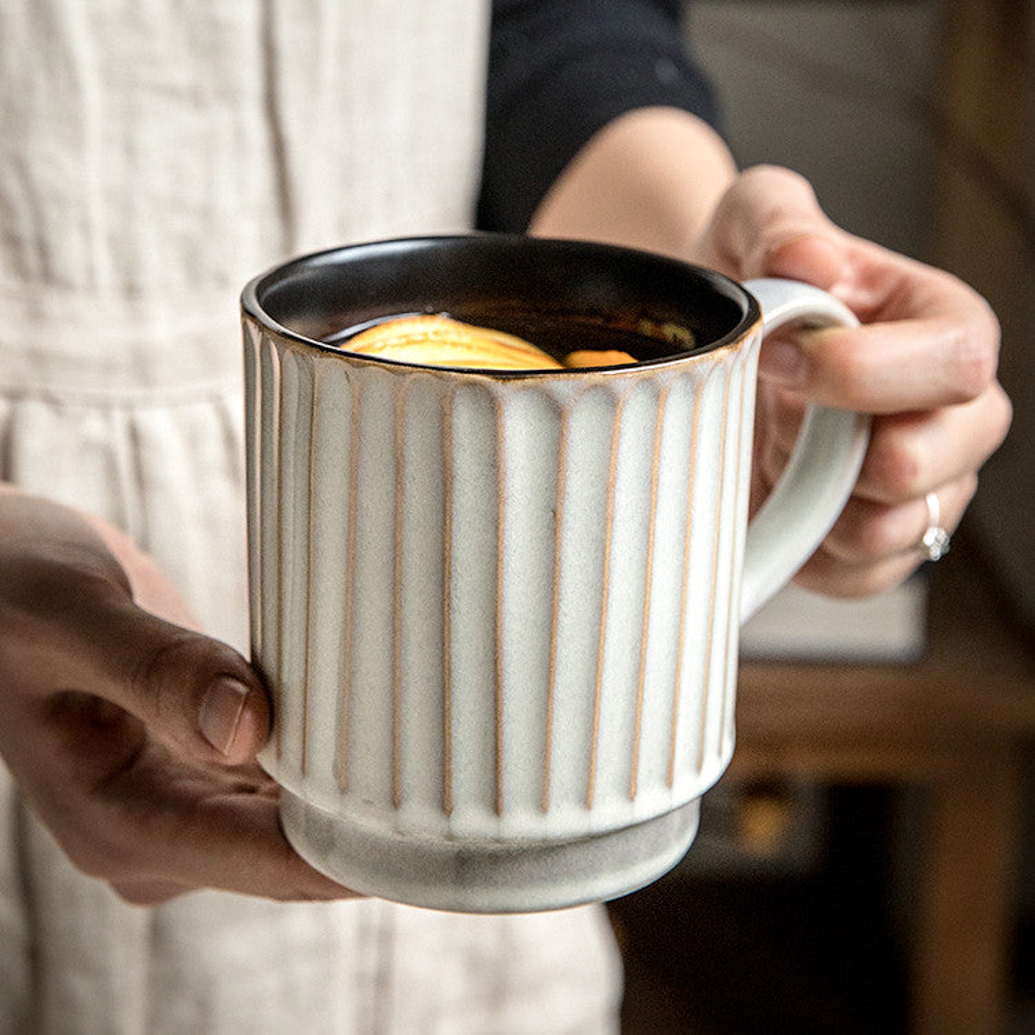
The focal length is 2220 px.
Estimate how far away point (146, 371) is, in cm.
52.2
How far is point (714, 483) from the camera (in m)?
0.351
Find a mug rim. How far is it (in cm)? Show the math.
Pixel: (497, 239)
Edges: (244, 289), (758, 309)
Apparent size = √((758 − 244)² + (309 − 289)²) = 514 px
True size ≈ 8.4 cm
Depth = focal length × true size / apparent size = 2220 × 8.4 / 514 = 36.3 cm
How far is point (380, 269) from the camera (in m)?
0.377
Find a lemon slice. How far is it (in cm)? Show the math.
Pixel: (449, 344)
Edges: (349, 338), (559, 363)
Apparent size = √((559 − 349)² + (363 − 338)²) = 211 px
True size ≈ 3.5 cm
Depth = focal length × true size / apparent size = 2220 × 3.5 / 211 = 36.8 cm
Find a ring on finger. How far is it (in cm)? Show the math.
Pixel: (933, 531)
Edges: (933, 493), (934, 559)
Apparent size = √((934 − 933)² + (559 − 493)²) = 66 px
True size ≈ 1.4 cm
Depth = focal length × true size / apparent size = 2220 × 1.4 / 66 = 47.1 cm
